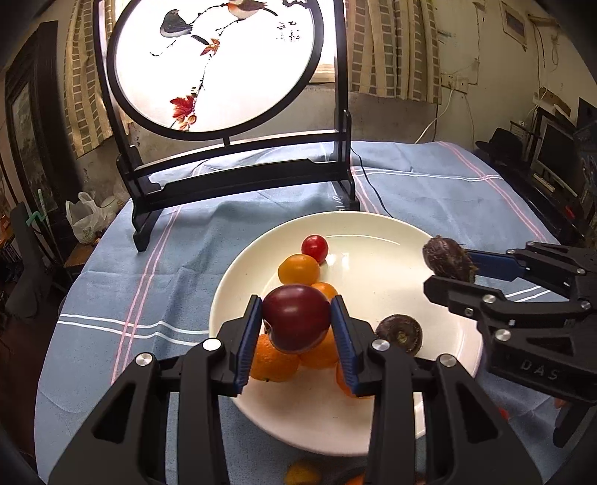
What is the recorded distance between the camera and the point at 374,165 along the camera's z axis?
0.438 metres

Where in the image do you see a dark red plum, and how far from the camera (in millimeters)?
(296, 319), 106 millimeters

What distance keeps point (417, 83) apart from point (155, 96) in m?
0.890

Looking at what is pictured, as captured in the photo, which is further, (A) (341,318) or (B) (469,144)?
(B) (469,144)

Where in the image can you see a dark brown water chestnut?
(398,333)

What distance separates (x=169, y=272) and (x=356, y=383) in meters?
0.272

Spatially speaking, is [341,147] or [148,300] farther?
[341,147]

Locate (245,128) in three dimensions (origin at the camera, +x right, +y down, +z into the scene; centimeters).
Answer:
(-7.0, -16.3, 28.7)

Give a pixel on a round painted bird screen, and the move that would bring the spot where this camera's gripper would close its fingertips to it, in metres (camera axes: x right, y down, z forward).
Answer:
(220, 63), offset (-0.096, -0.269, 0.086)

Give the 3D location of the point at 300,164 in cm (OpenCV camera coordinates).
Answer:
(0.8, -12.4, 33.8)

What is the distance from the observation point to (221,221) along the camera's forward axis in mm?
324

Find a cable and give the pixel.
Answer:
(373, 187)

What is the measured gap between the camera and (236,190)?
1.133 ft

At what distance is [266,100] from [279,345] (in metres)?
0.294

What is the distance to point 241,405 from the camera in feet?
0.428

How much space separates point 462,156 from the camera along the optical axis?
18.68 inches

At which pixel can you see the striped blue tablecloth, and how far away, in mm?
(157, 284), 252 mm

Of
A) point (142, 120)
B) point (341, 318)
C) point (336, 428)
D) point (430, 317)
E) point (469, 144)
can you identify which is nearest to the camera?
point (341, 318)

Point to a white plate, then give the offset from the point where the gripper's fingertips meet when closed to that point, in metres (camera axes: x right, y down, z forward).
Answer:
[342,426], offset (0.036, 0.102, 0.000)

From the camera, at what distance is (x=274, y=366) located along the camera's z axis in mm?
149

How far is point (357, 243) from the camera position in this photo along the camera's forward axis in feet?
0.875

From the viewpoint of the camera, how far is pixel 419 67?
584mm

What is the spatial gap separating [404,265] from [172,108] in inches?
14.20
